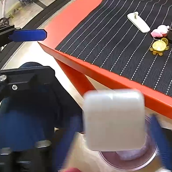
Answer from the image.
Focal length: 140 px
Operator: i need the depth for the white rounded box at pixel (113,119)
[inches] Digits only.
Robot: 4.7
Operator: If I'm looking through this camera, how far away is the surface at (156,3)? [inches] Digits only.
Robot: 10.7
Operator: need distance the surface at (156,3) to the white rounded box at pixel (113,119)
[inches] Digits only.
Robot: 12.7
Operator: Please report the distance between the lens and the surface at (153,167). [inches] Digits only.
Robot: 19.1
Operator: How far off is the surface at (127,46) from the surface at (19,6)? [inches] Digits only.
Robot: 112.8
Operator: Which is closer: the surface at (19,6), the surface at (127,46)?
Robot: surface at (127,46)
